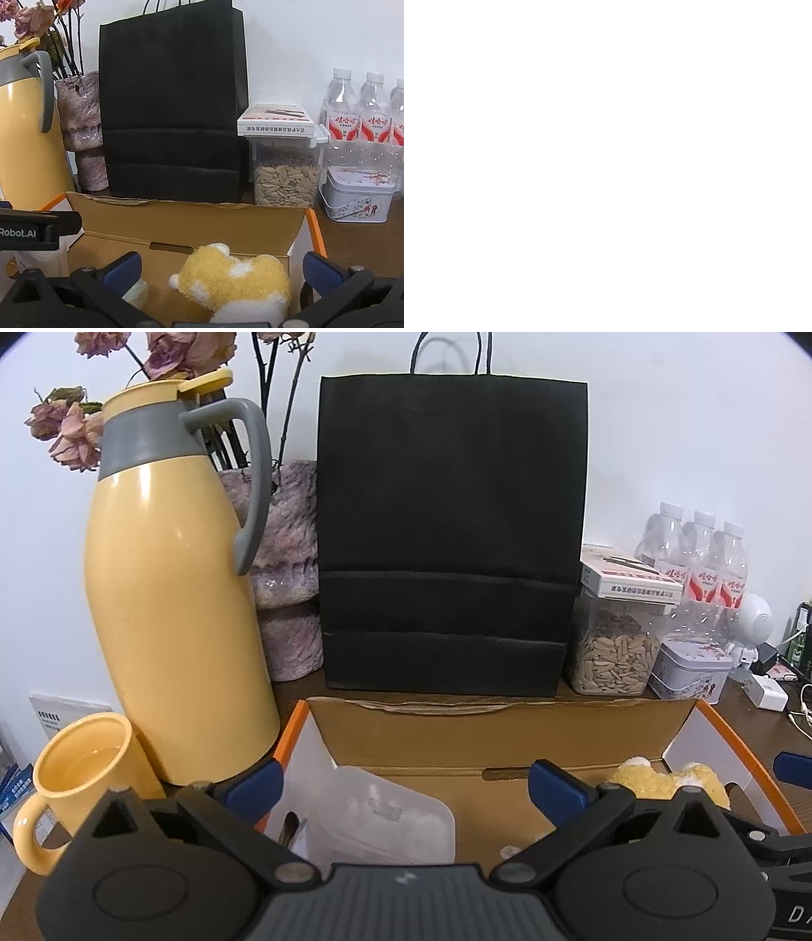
### Depth to the seed jar near (287, 175), please. Roughly is fine.
about 14 inches

### whats closer to the camera pixel (81, 8) or pixel (402, 63)
pixel (402, 63)

### how far away is the tin near (357, 194) from the camera in this shot
Roughly is fine.
about 12 inches

### Work out whether pixel (363, 250) or pixel (193, 130) is the more distant one.
pixel (193, 130)

